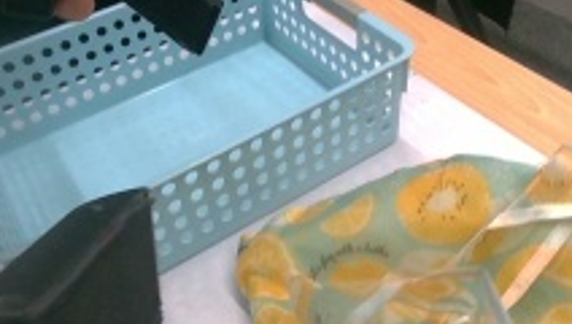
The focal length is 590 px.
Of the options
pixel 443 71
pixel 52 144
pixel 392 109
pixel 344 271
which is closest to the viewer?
pixel 344 271

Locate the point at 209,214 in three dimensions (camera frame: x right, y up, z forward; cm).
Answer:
(-4.8, -3.4, 37.7)

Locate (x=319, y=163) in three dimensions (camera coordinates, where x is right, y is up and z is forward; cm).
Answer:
(2.4, -0.1, 41.1)

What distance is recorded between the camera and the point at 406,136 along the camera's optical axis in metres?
0.456

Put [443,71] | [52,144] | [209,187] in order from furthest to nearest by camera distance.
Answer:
[443,71], [52,144], [209,187]

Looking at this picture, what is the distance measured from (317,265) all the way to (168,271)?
0.115 metres

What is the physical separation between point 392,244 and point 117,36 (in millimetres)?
310

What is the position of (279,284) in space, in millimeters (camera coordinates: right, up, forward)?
(-3, -70, 335)

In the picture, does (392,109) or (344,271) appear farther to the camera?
(392,109)

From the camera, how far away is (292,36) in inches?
21.08

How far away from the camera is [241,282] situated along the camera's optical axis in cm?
35.0

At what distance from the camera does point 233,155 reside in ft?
1.183

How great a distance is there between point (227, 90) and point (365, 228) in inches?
9.89

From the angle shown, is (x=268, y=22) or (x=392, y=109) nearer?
(x=392, y=109)

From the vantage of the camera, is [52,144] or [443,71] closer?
[52,144]

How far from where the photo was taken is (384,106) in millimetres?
413

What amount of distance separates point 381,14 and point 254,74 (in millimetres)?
181

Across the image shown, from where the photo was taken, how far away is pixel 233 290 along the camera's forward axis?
37.2 centimetres

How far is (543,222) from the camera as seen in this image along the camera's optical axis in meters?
0.271

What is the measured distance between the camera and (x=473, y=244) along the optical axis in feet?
0.858

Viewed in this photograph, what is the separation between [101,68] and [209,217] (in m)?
0.209

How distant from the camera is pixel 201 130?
0.490 meters

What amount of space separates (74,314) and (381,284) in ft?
0.561
